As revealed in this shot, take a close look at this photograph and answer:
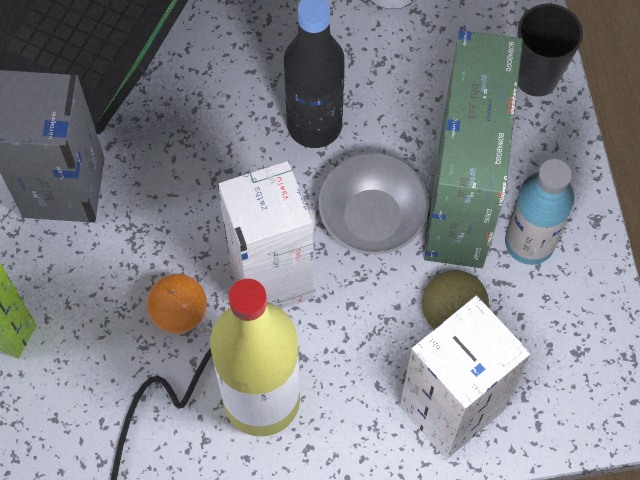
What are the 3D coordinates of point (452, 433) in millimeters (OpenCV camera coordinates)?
(121, 177, 1282)

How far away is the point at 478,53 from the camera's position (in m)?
1.318

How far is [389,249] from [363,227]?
47 millimetres

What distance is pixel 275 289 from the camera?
1.367 m

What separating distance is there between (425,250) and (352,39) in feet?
0.873

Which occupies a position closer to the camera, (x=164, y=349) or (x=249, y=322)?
(x=249, y=322)

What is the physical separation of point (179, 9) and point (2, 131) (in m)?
0.200

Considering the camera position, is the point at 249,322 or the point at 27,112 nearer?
the point at 249,322

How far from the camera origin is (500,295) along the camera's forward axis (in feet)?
4.695

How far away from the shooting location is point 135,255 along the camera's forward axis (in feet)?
4.748

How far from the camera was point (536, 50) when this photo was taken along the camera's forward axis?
4.973ft

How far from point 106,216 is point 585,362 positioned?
515 millimetres

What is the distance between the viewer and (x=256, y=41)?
1.543m

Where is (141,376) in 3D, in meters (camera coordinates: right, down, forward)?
(-0.178, 0.136, 1.398)

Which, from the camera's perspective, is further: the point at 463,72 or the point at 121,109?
the point at 121,109

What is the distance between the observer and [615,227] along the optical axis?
1.460 meters

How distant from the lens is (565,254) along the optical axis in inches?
57.01
